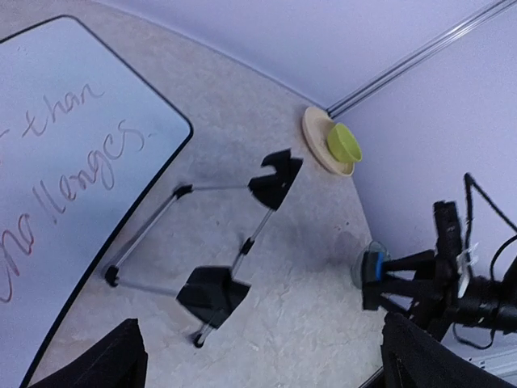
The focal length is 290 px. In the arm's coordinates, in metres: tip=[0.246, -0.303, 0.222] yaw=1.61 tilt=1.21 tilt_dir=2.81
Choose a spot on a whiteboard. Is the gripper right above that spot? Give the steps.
Whiteboard: pixel (90, 135)
Where the gripper would land: (110, 343)
Offset right in the image ~ -0.081 m
Offset up in the image ~ 0.213 m
Image right, in the arm's axes = (cos(yaw), sin(yaw)) = (cos(1.61), sin(1.61)) = (-0.039, 0.999)
Image up, in the arm's axes = (-sin(yaw), cos(yaw)) = (-0.999, -0.039)
Move = offset right * image right + offset up * image up = -0.081 * (-0.039, 0.999) + 0.213 * (-0.999, -0.039) = (-0.210, -0.089) m
Target = tip + move = (0.246, -0.303) + (-0.210, -0.089) = (0.036, -0.392) m
Distance to move = sqrt((-0.210)**2 + (-0.089)**2) = 0.228 m
Lined up (within 0.02 m)? 0.228 >= 0.02, so no
